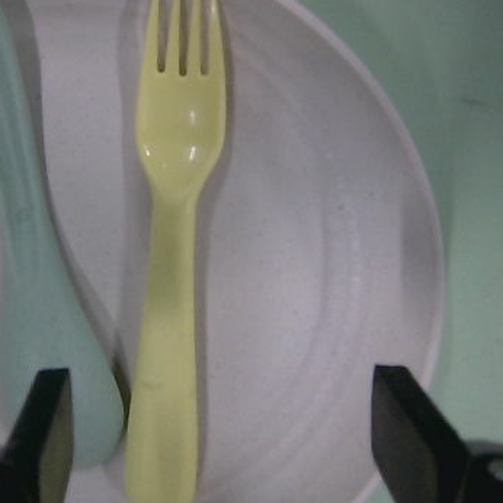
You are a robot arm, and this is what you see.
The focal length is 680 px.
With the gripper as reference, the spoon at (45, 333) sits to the left.
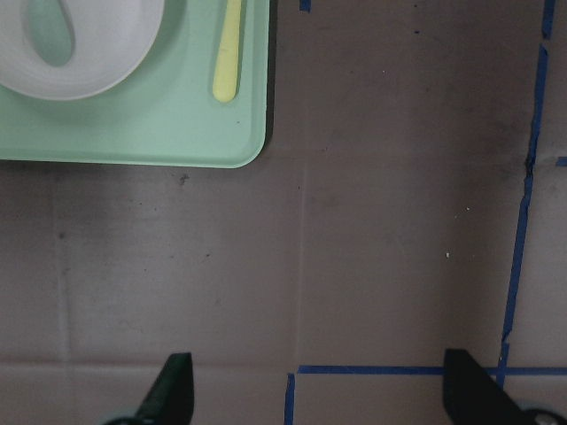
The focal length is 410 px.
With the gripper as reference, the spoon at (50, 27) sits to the left.
